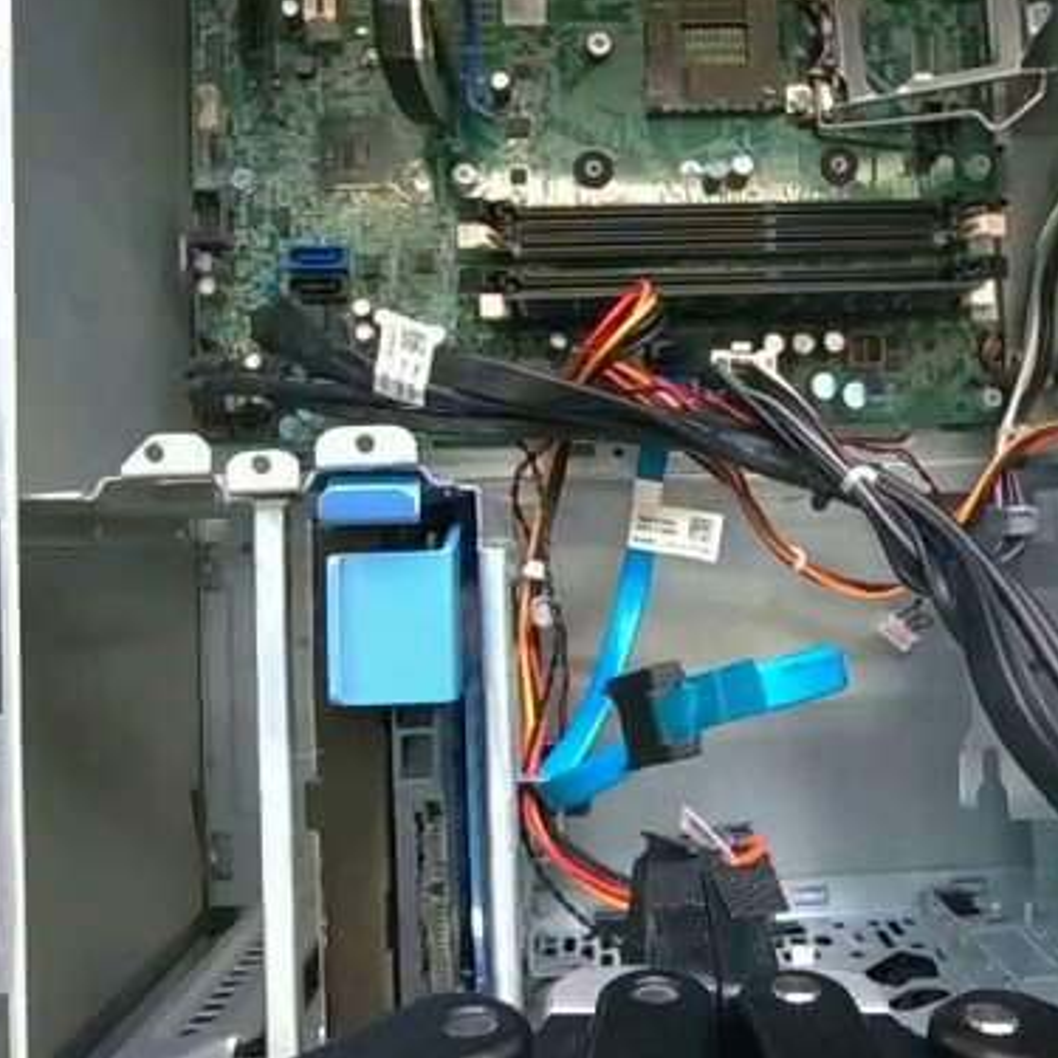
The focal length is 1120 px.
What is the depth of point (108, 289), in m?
0.267
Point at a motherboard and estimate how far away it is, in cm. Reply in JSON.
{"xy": [537, 52], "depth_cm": 34.0}
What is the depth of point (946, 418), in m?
0.341
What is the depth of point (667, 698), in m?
0.238
